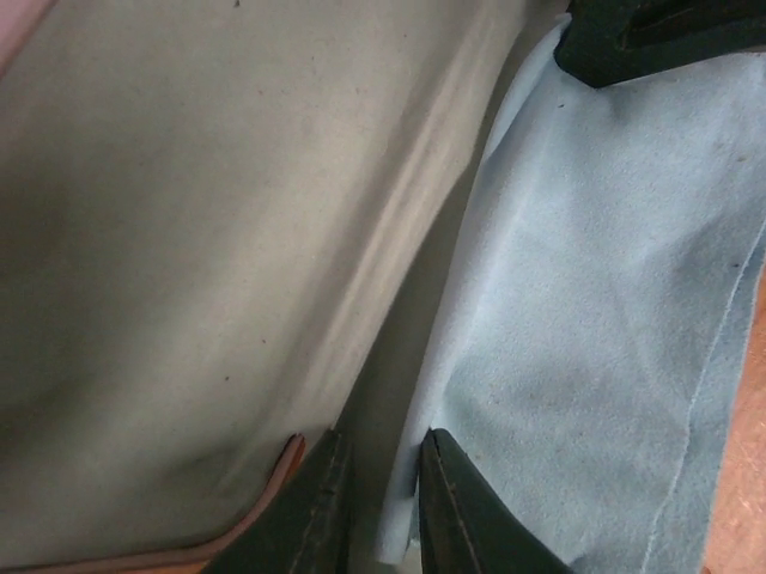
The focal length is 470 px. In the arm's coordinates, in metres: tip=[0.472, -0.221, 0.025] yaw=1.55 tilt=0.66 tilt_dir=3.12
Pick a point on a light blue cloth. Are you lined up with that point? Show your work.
Light blue cloth: at (587, 352)
Where the gripper would land, going straight down: (385, 459)
Gap right in the picture ≈ 0.045 m
Gap up in the picture ≈ 0.022 m
Picture right, in the arm's axes = (cos(yaw), sin(yaw)) = (cos(1.55), sin(1.55)) = (0.021, 1.000)
Picture up, in the arm's axes = (-sin(yaw), cos(yaw)) = (-1.000, 0.021)
Move = gap right × picture right + gap up × picture up = 0.045 × (0.021, 1.000) + 0.022 × (-1.000, 0.021) = (-0.021, 0.045) m
New position = tip + move = (0.472, -0.221) + (-0.021, 0.045) = (0.451, -0.176) m
Distance to move = √((-0.021)² + 0.045²) = 0.050 m
Lined up (within 0.02 m)? 0.050 ≥ 0.02, so no
